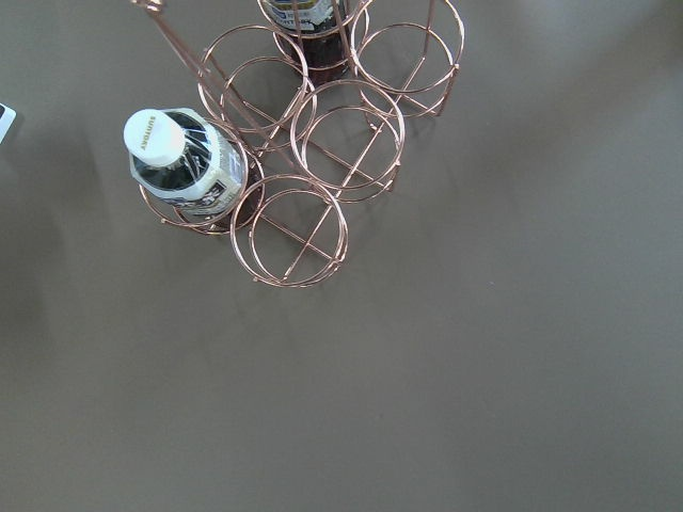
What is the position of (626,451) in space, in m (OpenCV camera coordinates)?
(0.264, 0.179, 0.459)

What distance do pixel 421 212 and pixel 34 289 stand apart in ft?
1.30

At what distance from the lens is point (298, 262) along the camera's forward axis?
0.49 metres

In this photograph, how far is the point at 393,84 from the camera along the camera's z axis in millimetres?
493

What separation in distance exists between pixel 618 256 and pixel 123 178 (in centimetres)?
49.1

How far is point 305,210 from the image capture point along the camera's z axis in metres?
0.49

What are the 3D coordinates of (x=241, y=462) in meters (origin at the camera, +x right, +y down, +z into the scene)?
(-0.097, 0.196, 0.479)

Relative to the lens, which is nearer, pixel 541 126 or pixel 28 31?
pixel 541 126

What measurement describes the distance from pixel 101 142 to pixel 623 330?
1.784 feet

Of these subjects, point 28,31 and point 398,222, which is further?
point 28,31

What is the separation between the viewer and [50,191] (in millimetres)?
506

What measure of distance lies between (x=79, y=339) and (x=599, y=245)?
0.52 meters

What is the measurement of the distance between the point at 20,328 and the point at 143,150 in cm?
32.7

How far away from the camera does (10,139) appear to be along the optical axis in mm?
511

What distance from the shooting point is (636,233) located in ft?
1.54

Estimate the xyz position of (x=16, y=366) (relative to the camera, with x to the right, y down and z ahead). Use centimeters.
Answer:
(-32.7, 10.8, 49.7)

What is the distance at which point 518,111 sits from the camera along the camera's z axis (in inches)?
19.03

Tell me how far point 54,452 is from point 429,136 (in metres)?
0.48

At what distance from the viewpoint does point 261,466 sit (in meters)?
0.48

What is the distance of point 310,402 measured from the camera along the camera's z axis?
47.9 cm
